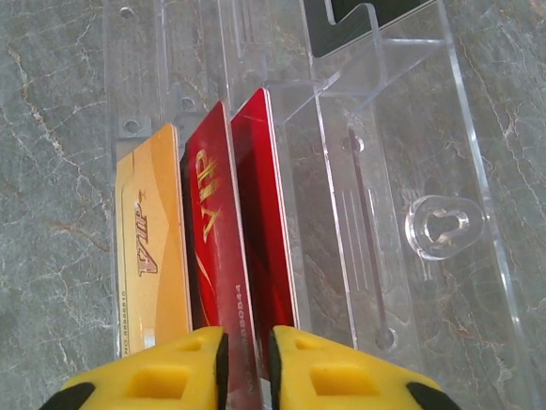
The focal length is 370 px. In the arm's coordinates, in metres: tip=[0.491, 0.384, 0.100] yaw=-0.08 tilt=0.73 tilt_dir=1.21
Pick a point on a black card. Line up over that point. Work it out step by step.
Black card: pixel (377, 2)
Going straight down, the gripper lands at: (250, 343)
Offset right in the image ~ 0.035 m
Offset up in the image ~ 0.095 m
Image right, in the arm's axes = (cos(yaw), sin(yaw)) = (cos(-0.08), sin(-0.08)) = (0.997, -0.080)
Image up, in the arm's axes = (-sin(yaw), cos(yaw)) = (0.080, 0.997)
Move = offset right * image right + offset up * image up = 0.035 * (0.997, -0.080) + 0.095 * (0.080, 0.997) = (0.042, 0.092) m
New position = tip + move = (0.491, 0.384) + (0.042, 0.092) = (0.533, 0.476) m
Distance to move = sqrt(0.042**2 + 0.092**2) = 0.101 m
Lined up already (within 0.02 m)? 0.101 >= 0.02, so no
